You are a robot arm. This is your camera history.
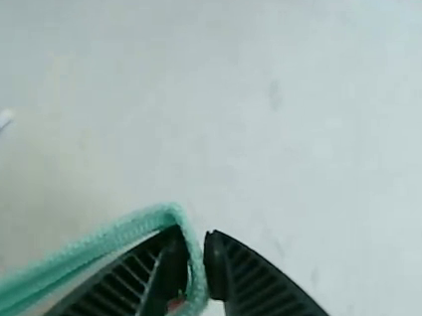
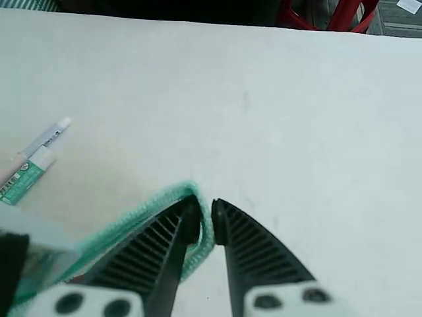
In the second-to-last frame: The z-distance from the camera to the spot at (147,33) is 39 cm.
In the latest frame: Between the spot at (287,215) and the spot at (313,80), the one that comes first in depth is the spot at (287,215).
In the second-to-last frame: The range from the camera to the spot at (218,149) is 35 cm.
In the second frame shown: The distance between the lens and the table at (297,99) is 36 cm.
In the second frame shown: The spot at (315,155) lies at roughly 34 cm from the camera.
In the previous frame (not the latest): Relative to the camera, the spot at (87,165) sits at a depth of 34 cm.
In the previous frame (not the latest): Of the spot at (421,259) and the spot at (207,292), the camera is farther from the spot at (421,259).
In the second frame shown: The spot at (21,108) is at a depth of 36 cm.
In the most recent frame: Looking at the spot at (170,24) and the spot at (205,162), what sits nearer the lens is the spot at (205,162).
